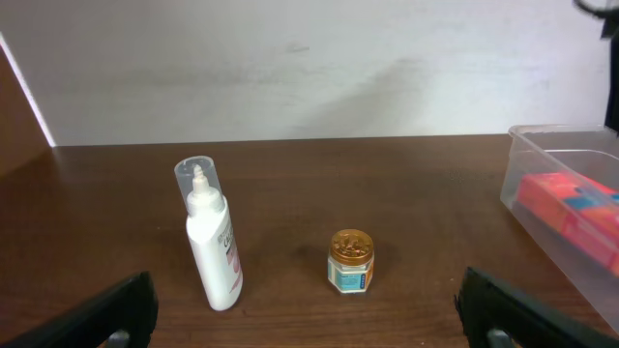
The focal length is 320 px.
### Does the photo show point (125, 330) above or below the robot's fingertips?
Below.

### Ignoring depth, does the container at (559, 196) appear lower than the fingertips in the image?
No.

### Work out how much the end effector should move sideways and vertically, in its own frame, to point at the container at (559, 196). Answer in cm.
24.7 cm to the right; 8.3 cm down.

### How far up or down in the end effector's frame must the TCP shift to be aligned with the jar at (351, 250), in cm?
11.4 cm down.

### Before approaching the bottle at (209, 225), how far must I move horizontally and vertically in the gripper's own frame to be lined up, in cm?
7.7 cm to the left; 6.8 cm down.

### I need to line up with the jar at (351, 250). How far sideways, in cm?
3.7 cm to the right.

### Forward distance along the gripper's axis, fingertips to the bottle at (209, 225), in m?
Approx. 0.127 m.

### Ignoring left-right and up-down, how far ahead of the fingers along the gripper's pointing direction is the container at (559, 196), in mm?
Approx. 198 mm.

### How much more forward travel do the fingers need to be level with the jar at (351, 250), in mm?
Approx. 153 mm.

